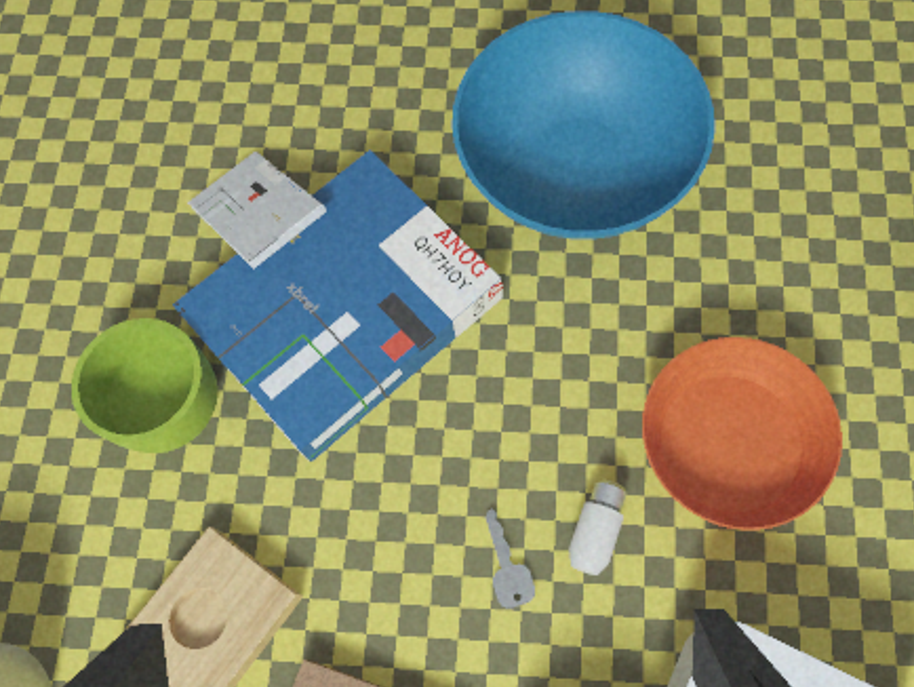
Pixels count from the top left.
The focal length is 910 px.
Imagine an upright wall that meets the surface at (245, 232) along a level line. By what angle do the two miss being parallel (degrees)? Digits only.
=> 66
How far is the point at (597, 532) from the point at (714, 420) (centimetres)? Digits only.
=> 8.9
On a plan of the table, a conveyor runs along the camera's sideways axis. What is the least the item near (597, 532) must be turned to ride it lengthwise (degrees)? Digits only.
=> 69
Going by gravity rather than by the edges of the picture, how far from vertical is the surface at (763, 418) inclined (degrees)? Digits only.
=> 90
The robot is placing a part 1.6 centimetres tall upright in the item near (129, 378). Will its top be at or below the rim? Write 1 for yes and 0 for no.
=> 1
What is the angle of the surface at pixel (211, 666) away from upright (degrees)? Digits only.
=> 90
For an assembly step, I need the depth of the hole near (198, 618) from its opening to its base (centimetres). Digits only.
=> 0.8
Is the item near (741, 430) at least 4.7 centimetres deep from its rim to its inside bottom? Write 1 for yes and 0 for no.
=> 0
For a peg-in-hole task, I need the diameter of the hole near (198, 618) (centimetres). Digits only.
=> 2.8
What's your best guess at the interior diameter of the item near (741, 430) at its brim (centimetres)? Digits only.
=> 9.5
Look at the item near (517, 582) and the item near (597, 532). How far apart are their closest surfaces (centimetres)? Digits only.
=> 2.1
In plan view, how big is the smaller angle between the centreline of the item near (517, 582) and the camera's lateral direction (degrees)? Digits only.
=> 74
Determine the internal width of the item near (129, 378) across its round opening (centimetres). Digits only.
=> 5.8
